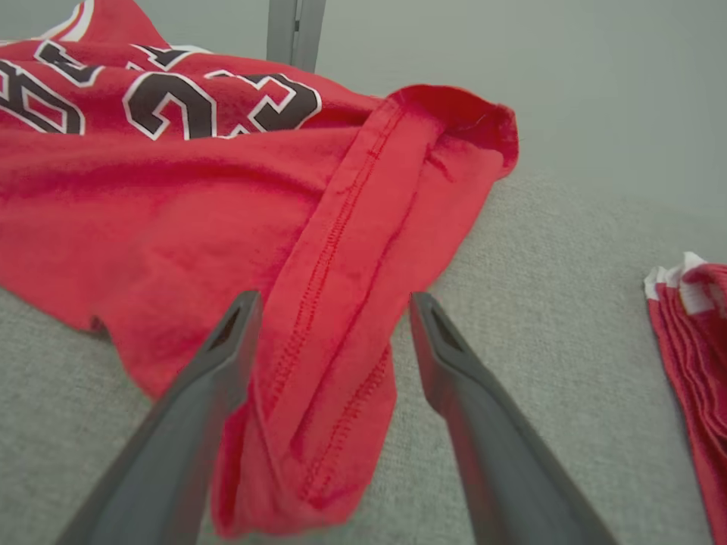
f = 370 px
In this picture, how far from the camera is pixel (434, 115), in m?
Roughly 0.263 metres
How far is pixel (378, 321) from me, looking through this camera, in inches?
Roughly 5.8 inches
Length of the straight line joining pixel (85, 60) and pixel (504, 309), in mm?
Roughly 248 millimetres
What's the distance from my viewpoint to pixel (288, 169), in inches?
Roughly 7.2 inches
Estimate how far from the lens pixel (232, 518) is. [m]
Roughly 0.097 metres
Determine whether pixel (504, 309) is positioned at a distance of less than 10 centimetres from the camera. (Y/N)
N
